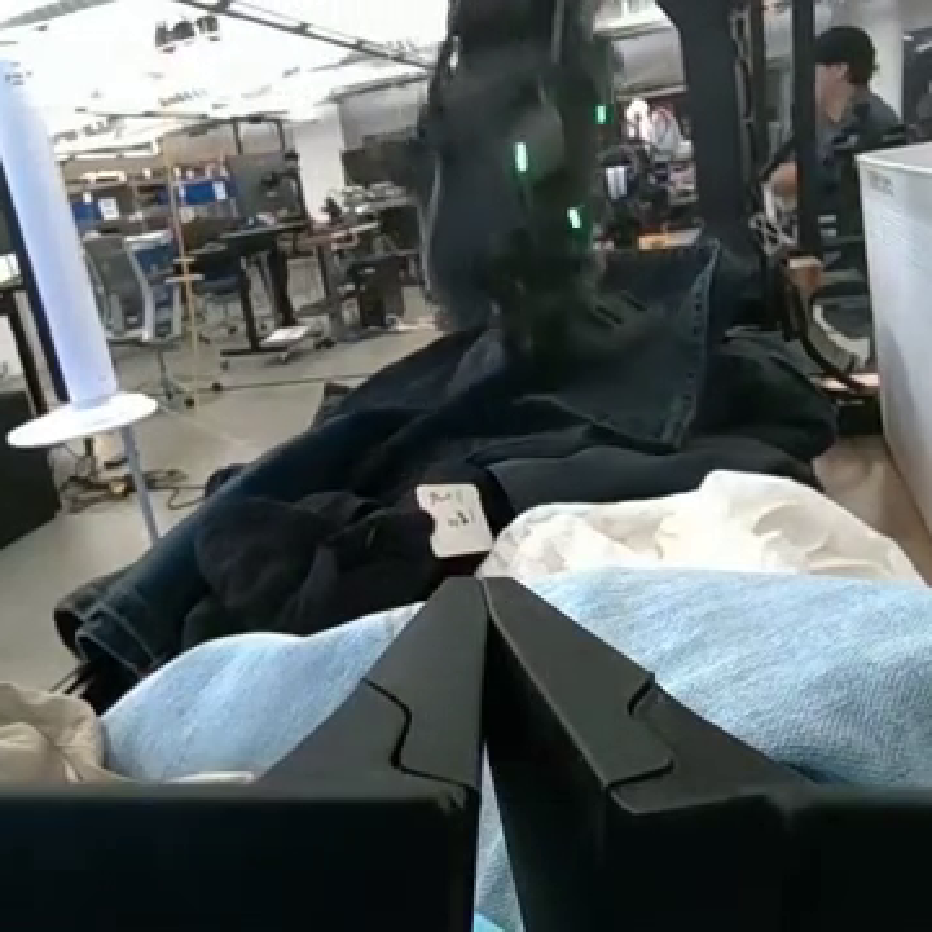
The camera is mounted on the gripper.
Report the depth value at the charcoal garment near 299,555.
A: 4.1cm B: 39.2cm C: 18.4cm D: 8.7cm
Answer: B
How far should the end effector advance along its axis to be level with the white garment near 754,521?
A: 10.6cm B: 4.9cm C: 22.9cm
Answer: C
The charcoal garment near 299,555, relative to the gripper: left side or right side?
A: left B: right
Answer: A
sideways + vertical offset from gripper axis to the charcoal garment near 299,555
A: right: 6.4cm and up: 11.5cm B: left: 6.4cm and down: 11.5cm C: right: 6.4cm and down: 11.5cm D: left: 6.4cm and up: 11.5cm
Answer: B
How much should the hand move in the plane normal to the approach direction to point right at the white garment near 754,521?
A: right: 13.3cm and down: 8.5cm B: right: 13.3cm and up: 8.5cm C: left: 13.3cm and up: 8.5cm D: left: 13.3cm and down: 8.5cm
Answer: A
